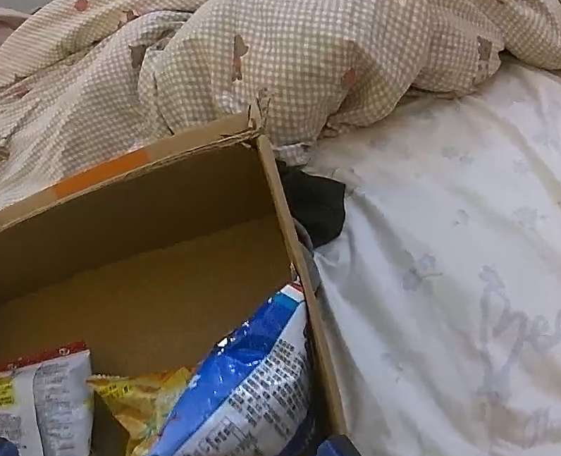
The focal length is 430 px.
What is the distance between the camera and the surface at [461, 96]? I need it in mm. Digits only. 446
How far does the surface at [27, 167] sit from the surface at [368, 103]? I need it in mm. Digits only. 444
What distance separates the surface at [196, 18] from the camera? I need it in mm. Digits only. 428
Answer this for the image: the surface at [27, 167] closer to the camera than the surface at [56, 282]? No.
Let me know the depth of the surface at [368, 103]. I need it in mm. Digits only. 408
distance camera the surface at [145, 72]
I need it in mm. Digits only. 471
What's the camera depth reading for the surface at [235, 374]? I need it in mm. Digits only. 174
